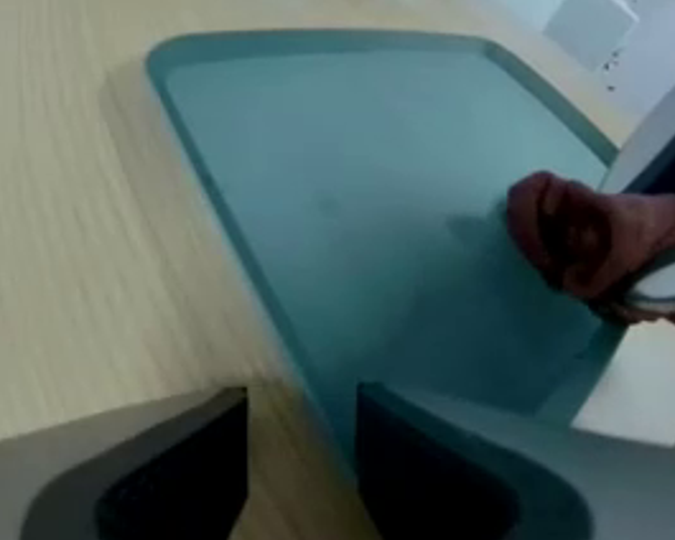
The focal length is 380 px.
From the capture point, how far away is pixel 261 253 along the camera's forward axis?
0.14m

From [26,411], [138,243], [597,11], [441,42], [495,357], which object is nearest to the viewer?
[26,411]

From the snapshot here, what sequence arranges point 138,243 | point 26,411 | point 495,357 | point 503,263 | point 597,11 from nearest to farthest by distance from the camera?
point 26,411
point 138,243
point 495,357
point 503,263
point 597,11

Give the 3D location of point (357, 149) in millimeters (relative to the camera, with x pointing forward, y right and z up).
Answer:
(190, 11, 62)

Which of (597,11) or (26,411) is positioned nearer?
(26,411)

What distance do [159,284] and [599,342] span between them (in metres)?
0.20

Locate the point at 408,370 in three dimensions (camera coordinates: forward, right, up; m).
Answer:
(0.137, 0.025, -0.036)

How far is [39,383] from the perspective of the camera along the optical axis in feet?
0.30

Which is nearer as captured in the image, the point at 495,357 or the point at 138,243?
the point at 138,243

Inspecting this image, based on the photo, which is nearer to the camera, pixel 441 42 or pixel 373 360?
pixel 373 360

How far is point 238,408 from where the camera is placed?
0.10m

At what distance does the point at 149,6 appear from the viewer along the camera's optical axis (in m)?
0.20

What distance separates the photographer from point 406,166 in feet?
0.64

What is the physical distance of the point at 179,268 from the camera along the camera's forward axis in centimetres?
12.6

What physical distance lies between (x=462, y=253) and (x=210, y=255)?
11.2 centimetres

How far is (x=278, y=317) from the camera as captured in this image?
0.13 metres

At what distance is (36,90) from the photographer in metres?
0.14

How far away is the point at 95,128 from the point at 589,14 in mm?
1787

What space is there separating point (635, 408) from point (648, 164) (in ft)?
0.38

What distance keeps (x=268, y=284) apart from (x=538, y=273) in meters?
0.14

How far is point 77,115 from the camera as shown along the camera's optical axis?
14.0cm

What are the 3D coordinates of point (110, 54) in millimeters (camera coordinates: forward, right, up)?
(166, -122, 114)

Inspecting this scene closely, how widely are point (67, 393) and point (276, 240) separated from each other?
0.09 meters
